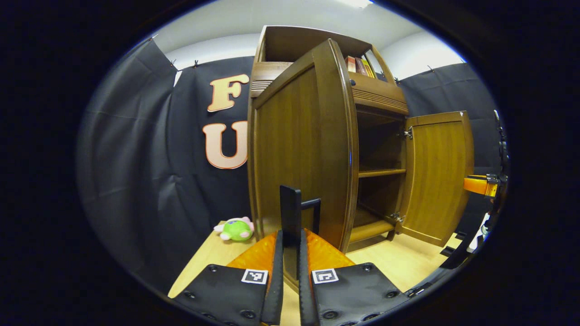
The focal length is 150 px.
What distance separates the dark handle at <291, 221> from the camera (cm)? Leave out the unit.
11.5
the depth at pixel <242, 78> (cm)? Leave out the unit.
81.2
What distance separates pixel <187, 116> from the camera (cm)? Leave out the unit.
76.9
